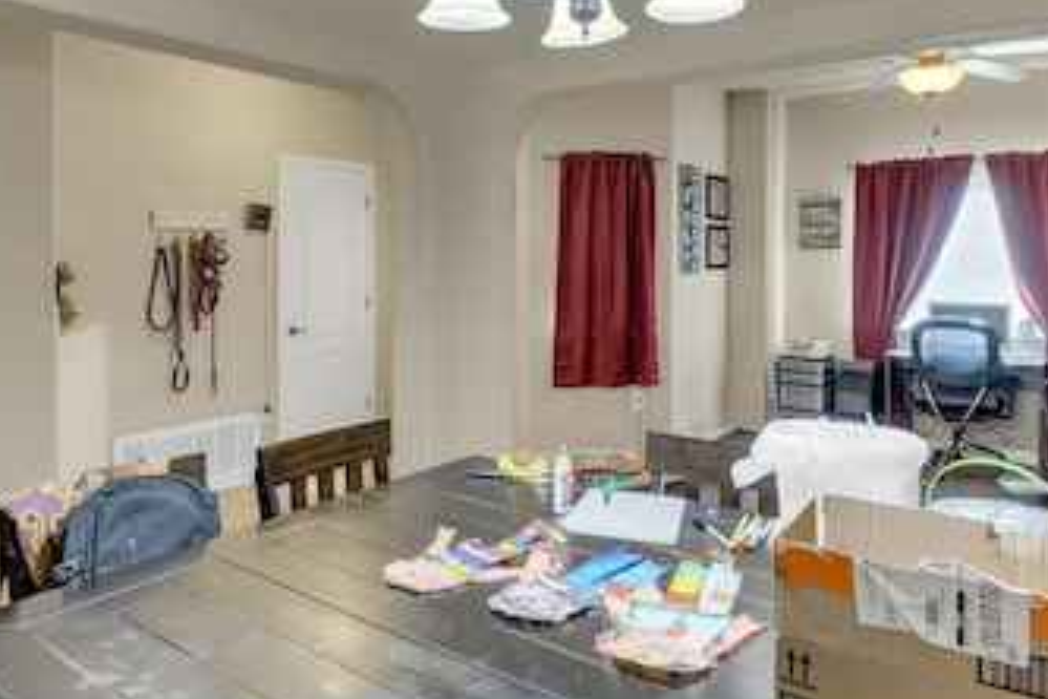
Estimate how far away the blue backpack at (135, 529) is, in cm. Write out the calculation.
Edges: (52, 566), (219, 511)
Actual size ≈ 39.8 cm
Size in the image = √((219 - 52)² + (566 - 511)²) = 176 px
Focal length ≈ 850 px
Distance = focal length · actual size / size in the image = 850 · 39.8 / 176 = 192.2 cm
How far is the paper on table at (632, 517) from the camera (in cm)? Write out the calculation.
Edges: (568, 509), (686, 524)
Actual size ≈ 28.8 cm
Size in the image = √((686 - 568)² + (524 - 509)²) = 119 px
Distance = focal length · actual size / size in the image = 850 · 28.8 / 119 = 205.7 cm
